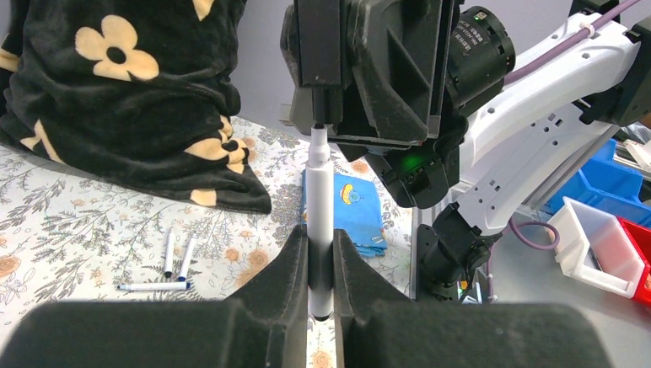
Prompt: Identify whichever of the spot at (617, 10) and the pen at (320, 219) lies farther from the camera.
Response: the spot at (617, 10)

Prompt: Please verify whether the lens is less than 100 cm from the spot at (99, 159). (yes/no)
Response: yes

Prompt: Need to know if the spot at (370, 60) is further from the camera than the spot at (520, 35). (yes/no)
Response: no

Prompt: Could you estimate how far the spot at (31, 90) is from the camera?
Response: 52.6 cm

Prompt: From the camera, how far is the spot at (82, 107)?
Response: 52.7 cm

